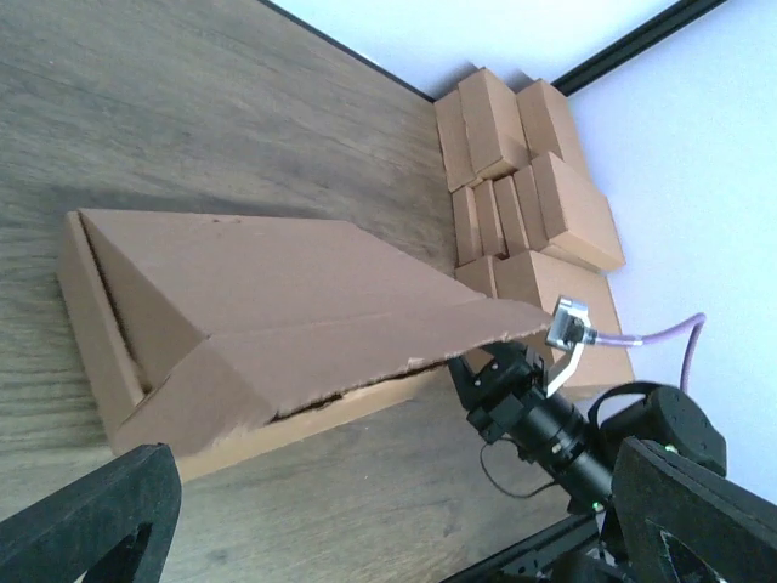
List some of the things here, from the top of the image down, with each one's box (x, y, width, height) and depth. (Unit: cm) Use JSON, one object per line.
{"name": "small brown cardboard box", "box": [459, 68, 72, 111], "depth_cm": 72.9}
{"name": "small brown cardboard box", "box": [517, 80, 74, 101], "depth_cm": 77.6}
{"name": "small brown cardboard box", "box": [435, 90, 46, 102], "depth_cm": 79.7}
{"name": "small brown cardboard box", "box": [532, 152, 93, 120], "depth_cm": 67.9}
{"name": "small brown cardboard box", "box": [494, 176, 35, 79], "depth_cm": 71.8}
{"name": "small brown cardboard box", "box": [473, 180, 34, 77], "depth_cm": 71.3}
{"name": "small brown cardboard box", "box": [452, 187, 31, 78], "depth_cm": 73.0}
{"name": "open brown cardboard box", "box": [58, 210, 492, 270], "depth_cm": 20.8}
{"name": "small brown cardboard box", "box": [455, 256, 44, 116], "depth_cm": 68.0}

